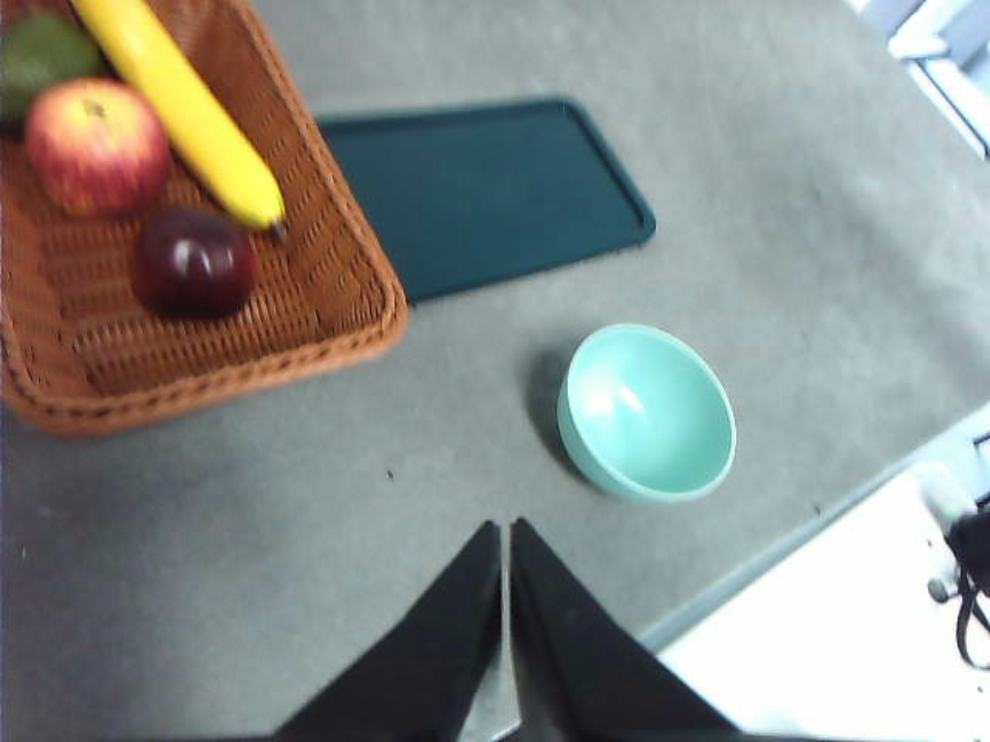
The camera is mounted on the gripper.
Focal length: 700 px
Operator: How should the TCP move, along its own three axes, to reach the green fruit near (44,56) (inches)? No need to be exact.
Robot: left 10 inches / up 4 inches / forward 13 inches
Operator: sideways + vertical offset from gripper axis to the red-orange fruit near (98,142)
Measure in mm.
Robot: left 211 millimeters / up 55 millimeters
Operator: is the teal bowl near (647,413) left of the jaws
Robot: no
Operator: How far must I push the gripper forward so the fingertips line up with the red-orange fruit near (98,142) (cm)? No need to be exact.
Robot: approximately 28 centimeters
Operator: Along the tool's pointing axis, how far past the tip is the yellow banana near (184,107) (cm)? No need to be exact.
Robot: approximately 34 centimeters
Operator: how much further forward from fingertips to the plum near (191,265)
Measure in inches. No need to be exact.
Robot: approximately 10 inches
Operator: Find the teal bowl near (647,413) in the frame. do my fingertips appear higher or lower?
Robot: lower
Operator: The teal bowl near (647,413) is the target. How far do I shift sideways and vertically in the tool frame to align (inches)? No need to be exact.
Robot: right 4 inches / down 5 inches
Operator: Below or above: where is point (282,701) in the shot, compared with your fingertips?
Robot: below
